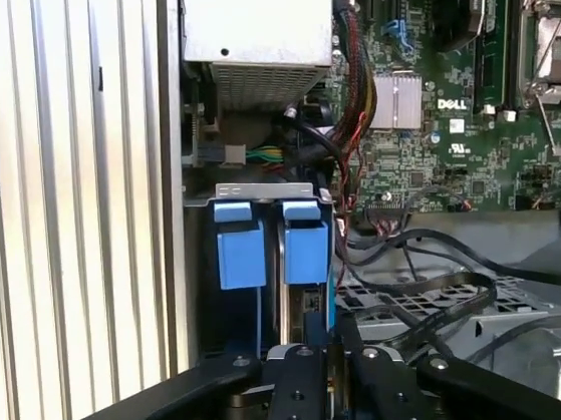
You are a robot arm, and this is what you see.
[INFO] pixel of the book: Book not visible
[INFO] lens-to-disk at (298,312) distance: 0.192 m
